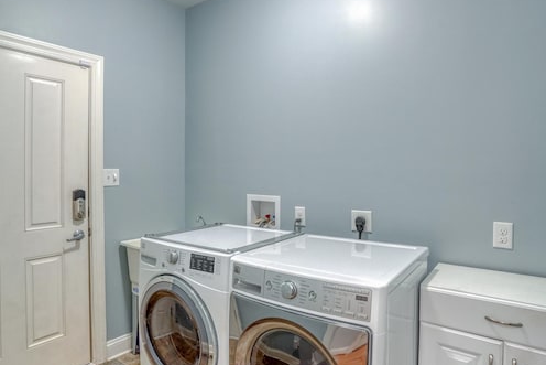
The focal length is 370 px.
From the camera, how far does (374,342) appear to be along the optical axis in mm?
1221

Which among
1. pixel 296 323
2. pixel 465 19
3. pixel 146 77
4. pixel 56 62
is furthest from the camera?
pixel 146 77

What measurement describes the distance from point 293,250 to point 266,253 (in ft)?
0.44

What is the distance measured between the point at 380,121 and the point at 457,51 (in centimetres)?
49

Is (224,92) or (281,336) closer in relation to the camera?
(281,336)

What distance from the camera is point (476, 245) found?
1.79 metres

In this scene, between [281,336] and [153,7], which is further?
[153,7]

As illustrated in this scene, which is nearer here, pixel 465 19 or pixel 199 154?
pixel 465 19

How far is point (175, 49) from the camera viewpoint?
2.88 metres

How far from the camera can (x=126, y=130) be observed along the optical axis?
256 cm

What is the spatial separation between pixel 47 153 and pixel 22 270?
0.68 meters

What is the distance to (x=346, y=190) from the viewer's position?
217cm

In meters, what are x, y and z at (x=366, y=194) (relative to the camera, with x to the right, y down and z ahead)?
(0.52, 0.07, 2.10)

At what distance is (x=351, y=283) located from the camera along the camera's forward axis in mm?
1280

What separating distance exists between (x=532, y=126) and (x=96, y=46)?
8.16ft

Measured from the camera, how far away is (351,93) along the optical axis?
6.97 ft

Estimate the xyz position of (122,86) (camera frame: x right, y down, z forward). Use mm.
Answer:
(-1042, -664, 2532)

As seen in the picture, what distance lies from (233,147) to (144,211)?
0.81 m

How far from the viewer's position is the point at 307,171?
2312 millimetres

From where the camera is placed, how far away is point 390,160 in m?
2.01

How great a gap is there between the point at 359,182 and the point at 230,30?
4.81 feet

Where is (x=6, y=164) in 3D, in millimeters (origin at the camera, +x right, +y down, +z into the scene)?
(-1455, -96, 1985)

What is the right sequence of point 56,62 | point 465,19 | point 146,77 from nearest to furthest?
point 465,19
point 56,62
point 146,77
